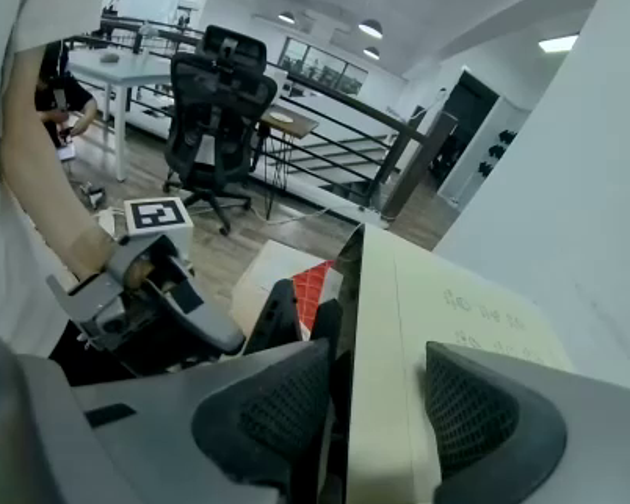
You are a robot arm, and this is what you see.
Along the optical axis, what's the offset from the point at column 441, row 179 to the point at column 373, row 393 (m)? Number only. -4.08
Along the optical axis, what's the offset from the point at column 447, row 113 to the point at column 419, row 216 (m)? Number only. 1.42
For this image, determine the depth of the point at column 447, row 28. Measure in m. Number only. 1.94
